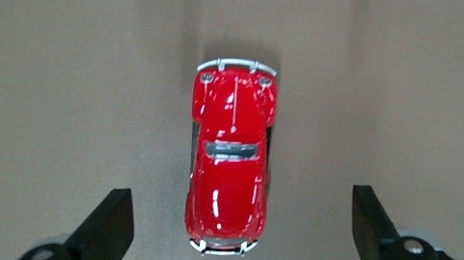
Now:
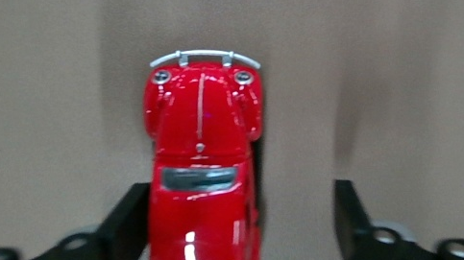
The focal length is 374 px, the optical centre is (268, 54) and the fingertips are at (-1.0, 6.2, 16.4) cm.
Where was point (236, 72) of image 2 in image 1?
[260, 77]
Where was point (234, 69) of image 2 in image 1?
[258, 74]
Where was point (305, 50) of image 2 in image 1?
[311, 53]
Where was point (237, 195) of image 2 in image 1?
[257, 164]
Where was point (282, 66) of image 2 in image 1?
[294, 66]
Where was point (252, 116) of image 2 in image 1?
[269, 109]
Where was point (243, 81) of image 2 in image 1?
[265, 84]
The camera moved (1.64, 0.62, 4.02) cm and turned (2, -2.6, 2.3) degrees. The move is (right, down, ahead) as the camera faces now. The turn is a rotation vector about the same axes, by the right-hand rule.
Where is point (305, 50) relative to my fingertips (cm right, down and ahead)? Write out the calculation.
Match in image 1: (311, 53)
Lens distortion: small
Without the rotation = (311, 53) rotated by (-2, 2.6, -2.3) degrees = (329, 64)
Parallax in x = 329 − 305 = 24 px
Pixels from centre = 329 − 268 = 61 px
Depth = (focal length × move right − pixels from centre × move ahead) / parallax = (374 × 1.64 − 61 × 4.02) / 24 = (613.36 − 245.22) / 24 = 368.14 / 24 = 15.3 cm
Right of the camera = (x − centre x) × depth / focal length = (305 − 268) × 15.3 / 374 = 1.5 cm
Down from the camera = (y − centre y) × depth / focal length = (50 − 54) × 15.3 / 374 = -0.2 cm
Offset = (right, down, depth) − fingertips = (1.5, -0.2, 15.3) − (-1.0, 6.2, 16.4) = (2.5, -6.4, -1.1) cm
Between the fingers? no
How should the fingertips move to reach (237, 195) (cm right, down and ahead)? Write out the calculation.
Match in image 1: (257, 164)
Lens distortion: small
Without the rotation = (257, 164) rotated by (-2, 2.6, -2.3) degrees = (279, 178)
Parallax in x = 279 − 237 = 42 px
Pixels from centre = 279 − 268 = 11 px
Depth = (focal length × move right − pixels from centre × move ahead) / parallax = (374 × 1.64 − 11 × 4.02) / 42 = (613.36 − 44.22) / 42 = 569.14 / 42 = 13.6 cm
Right of the camera = (x − centre x) × depth / focal length = (237 − 268) × 13.6 / 374 = -1.1 cm
Down from the camera = (y − centre y) × depth / focal length = (195 − 54) × 13.6 / 374 = 5.1 cm
Offset = (right, down, depth) − fingertips = (-1.1, 5.1, 13.6) − (-1.0, 6.2, 16.4) = (-0.1, -1.1, -2.8) cm
Between the fingers? maybe
